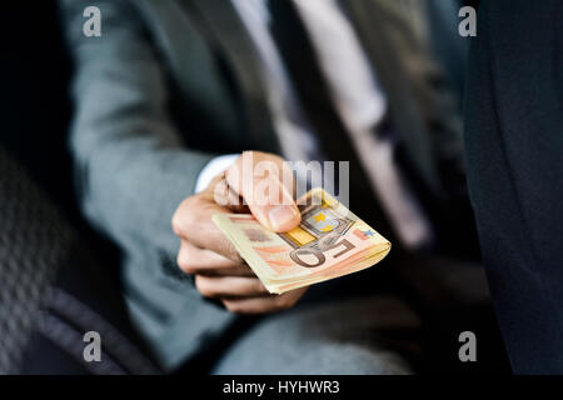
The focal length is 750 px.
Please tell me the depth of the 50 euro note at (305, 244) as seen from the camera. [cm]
43.2 cm.

